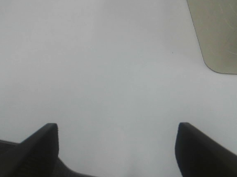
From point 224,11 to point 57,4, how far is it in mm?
356

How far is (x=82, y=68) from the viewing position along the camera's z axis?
40.3 centimetres

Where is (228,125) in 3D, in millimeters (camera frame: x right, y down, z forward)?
(196, 65, 376)

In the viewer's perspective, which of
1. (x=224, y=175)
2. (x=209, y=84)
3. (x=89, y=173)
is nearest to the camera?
(x=224, y=175)

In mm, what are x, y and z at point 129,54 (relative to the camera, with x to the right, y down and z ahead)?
(22, -72, 435)

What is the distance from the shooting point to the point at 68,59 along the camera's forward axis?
0.409m

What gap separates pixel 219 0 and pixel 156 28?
0.477ft

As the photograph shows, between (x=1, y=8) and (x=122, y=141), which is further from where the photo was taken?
(x=1, y=8)

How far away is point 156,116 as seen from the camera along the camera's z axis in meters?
0.369

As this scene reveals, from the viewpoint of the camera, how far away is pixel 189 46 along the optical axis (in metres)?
0.468

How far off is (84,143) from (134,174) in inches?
3.58

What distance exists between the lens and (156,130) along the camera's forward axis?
35.6 cm

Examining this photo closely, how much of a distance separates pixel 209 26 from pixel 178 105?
17.8 cm

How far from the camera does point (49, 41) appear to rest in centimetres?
42.7

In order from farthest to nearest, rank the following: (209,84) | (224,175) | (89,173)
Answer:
(209,84), (89,173), (224,175)

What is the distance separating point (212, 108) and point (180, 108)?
0.060 meters

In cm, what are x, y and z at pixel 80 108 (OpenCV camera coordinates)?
(-6.7, 3.6, 36.0)

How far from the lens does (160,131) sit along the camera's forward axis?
355mm

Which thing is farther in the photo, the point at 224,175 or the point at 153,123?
the point at 153,123

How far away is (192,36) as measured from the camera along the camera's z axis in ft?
1.595

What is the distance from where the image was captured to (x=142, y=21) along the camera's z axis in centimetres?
49.0

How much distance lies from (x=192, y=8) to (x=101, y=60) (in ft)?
0.894
